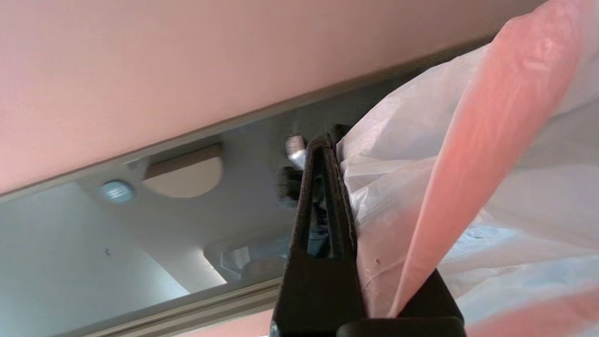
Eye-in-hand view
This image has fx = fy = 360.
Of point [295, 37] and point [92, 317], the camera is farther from point [92, 317].
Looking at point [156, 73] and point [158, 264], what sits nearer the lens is point [156, 73].
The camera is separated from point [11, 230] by thirty-three inches.
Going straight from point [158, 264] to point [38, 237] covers eleven inches.
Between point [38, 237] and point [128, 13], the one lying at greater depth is point [38, 237].
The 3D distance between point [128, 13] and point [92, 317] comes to thirty-five inches.
